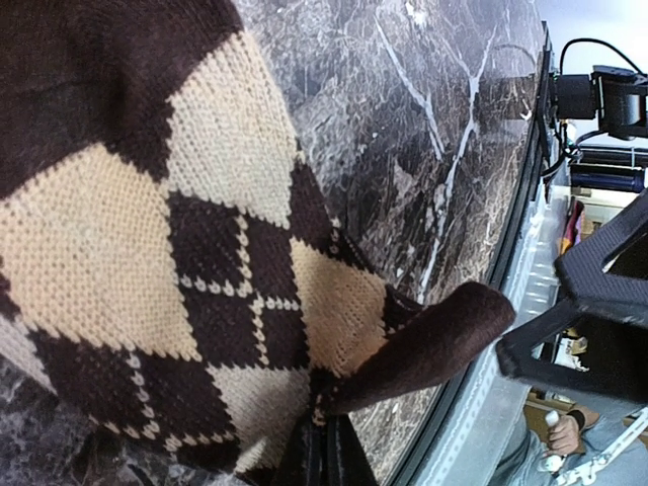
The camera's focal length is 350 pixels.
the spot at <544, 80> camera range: 0.346 meters
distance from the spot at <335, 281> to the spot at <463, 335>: 0.036 meters
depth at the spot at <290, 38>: 0.086 meters
